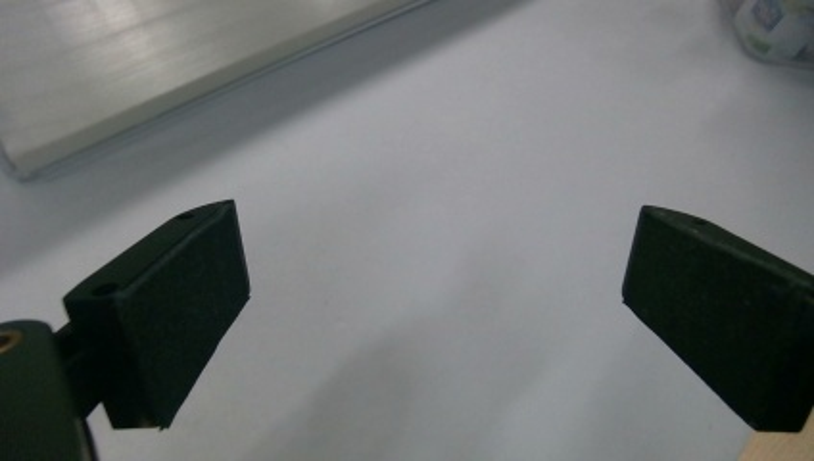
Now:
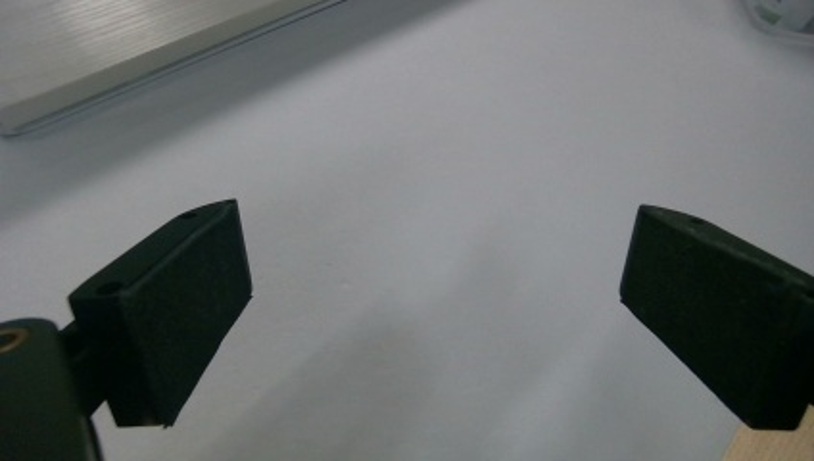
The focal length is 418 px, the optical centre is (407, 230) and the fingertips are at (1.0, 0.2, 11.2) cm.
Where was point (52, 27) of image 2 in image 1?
[67, 76]
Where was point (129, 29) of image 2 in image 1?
[139, 75]
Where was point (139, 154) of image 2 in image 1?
[147, 194]
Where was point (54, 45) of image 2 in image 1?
[68, 92]
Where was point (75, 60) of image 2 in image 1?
[88, 106]
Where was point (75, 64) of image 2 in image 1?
[88, 109]
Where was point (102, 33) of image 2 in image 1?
[114, 79]
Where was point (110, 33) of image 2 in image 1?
[121, 79]
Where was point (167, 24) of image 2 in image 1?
[176, 68]
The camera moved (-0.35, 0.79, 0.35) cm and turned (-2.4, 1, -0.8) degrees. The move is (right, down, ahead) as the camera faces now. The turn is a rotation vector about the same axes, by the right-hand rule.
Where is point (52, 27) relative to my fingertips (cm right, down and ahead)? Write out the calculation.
In image 1: (67, 76)
Lens distortion: small
Without the rotation = (67, 76) rotated by (2.4, -1, 0.8) degrees = (51, 48)
Parallax in y = 48 − 27 = 21 px
Pixels from centre = 48 − 230 = -182 px
Depth = (focal length × move down − pixels from centre × move ahead) ÷ parallax = (418 × 0.79 − (-182) × 0.35) ÷ 21 = (330.22 − (-63.7)) ÷ 21 = 393.92 ÷ 21 = 18.8 cm
Right of the camera ≈ -16.1 cm
Down from the camera ≈ -9.2 cm
From the fingertips = (right, down, depth) − fingertips = (-16.1, -9.2, 18.8) − (1.0, 0.2, 11.2) = (-17.1, -9.4, 7.6) cm
Between the fingers? no
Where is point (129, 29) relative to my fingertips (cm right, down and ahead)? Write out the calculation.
In image 1: (139, 75)
Lens distortion: small
Without the rotation = (139, 75) rotated by (2.4, -1, 0.8) degrees = (126, 49)
Parallax in y = 49 − 29 = 20 px
Pixels from centre = 49 − 230 = -181 px
Depth = (focal length × move down − pixels from centre × move ahead) ÷ parallax = (418 × 0.79 − (-181) × 0.35) ÷ 20 = (330.22 − (-63.35)) ÷ 20 = 393.57 ÷ 20 = 19.7 cm
Right of the camera ≈ -13.3 cm
Down from the camera ≈ -9.5 cm
From the fingertips = (right, down, depth) − fingertips = (-13.3, -9.5, 19.7) − (1.0, 0.2, 11.2) = (-14.3, -9.7, 8.5) cm
Between the fingers? no
